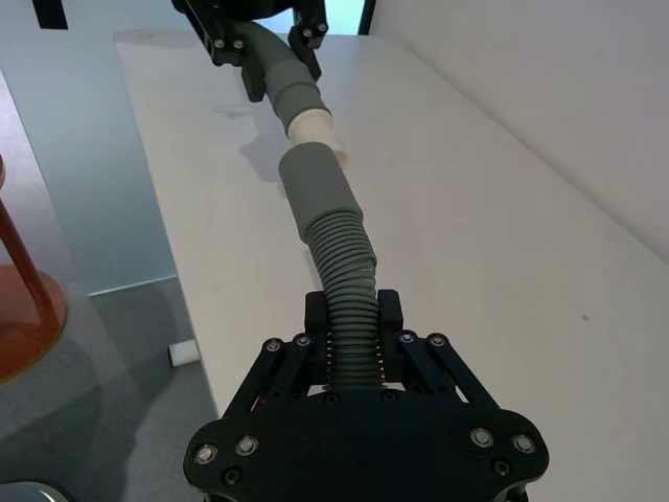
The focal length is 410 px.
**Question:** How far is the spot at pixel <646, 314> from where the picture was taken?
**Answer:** Maybe 349 mm.

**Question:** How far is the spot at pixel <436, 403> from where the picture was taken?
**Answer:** Maybe 120 mm.

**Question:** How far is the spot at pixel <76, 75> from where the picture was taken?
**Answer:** Maybe 809 mm.

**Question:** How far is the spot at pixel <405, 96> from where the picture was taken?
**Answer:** Maybe 611 mm.

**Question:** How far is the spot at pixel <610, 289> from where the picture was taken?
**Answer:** Maybe 367 mm.

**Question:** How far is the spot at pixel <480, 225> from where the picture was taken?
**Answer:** Maybe 414 mm.

